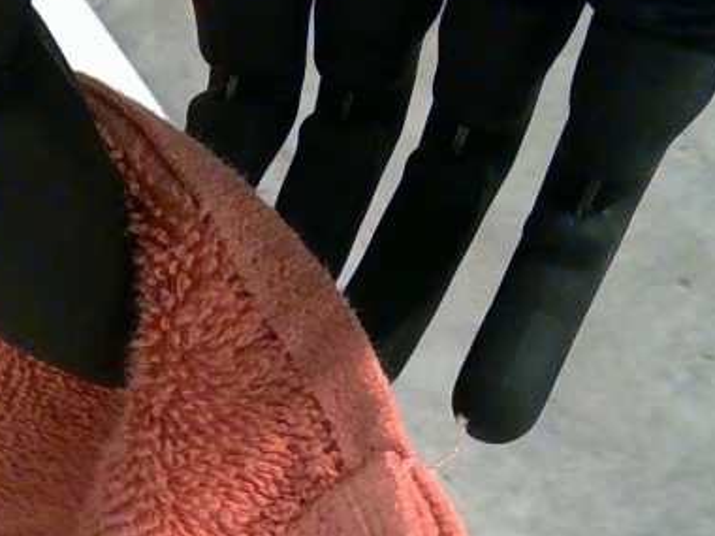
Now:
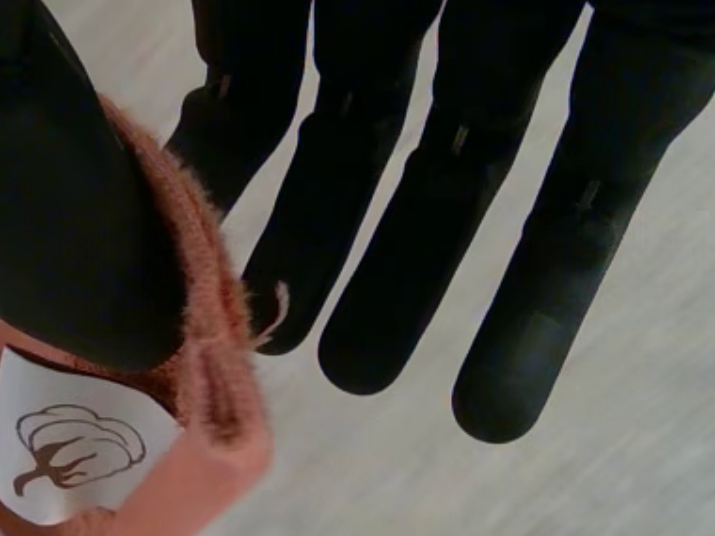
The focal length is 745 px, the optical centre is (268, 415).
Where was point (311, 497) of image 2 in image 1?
[575, 387]
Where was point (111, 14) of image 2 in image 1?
out of view
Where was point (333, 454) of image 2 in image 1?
[608, 349]
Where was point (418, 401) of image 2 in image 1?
[712, 310]
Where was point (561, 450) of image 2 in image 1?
out of view
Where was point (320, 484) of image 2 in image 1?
[587, 376]
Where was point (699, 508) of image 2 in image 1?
out of view
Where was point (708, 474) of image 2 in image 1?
out of view
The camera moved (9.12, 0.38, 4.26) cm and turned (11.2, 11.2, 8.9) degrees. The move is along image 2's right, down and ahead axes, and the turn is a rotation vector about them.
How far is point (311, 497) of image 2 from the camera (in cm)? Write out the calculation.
Match in image 1: (575, 387)
Lens distortion: small
With the camera's turn undone = (575, 387) rotated by (-11.2, -11.2, -8.9) degrees = (420, 497)
Shift in x = 420 - 311 = 109 px
Pixels from centre = 420 - 268 = 152 px
Depth = (focal length × move right - pixels from centre × move ahead) / shift = (745 × 9.12 - 152 × 4.26) / 109 = (6794.4 - 647.52) / 109 = 6146.88 / 109 = 56.4 cm
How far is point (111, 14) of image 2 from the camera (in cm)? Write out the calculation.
Match in image 1: out of view, so can't triangulate
Depth by eye ≈ 53.9 cm
